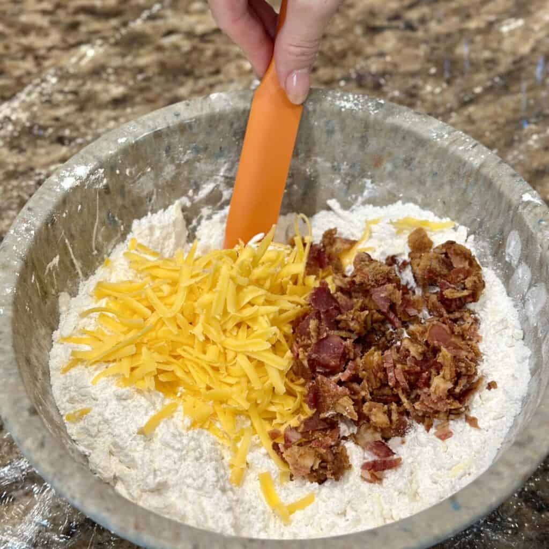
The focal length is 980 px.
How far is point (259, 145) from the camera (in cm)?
56.6
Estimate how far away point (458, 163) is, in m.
0.575
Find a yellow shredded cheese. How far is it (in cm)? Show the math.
Position in the image: (206, 339)
Edge pixels: (83, 312), (291, 361)
Apparent span = sqrt((291 - 83)^2 + (361 - 312)^2) = 214 px
Real span: about 11.4 cm
Depth = focal length * real span / apparent span = 980 * 11.4 / 214 = 52.2 cm
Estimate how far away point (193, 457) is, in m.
0.495
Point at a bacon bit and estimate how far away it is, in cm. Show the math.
Position in the image: (383, 354)
Edge pixels: (315, 481), (447, 242)
Apparent span = sqrt((447 - 315)^2 + (481 - 242)^2) = 273 px
Real span: about 14.7 cm
Depth = focal length * real span / apparent span = 980 * 14.7 / 273 = 52.8 cm
